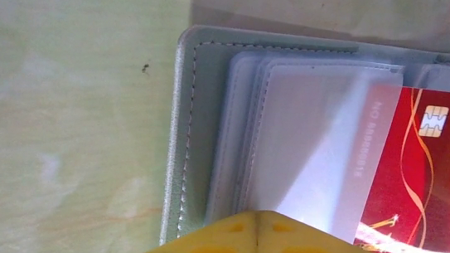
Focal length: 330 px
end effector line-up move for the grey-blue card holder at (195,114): left 1.5cm / up 3.1cm
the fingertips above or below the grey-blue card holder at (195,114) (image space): below
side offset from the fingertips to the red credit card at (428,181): right 6.1cm
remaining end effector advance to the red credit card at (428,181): 2.1cm
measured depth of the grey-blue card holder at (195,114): 8.1cm
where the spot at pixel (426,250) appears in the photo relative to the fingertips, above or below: below
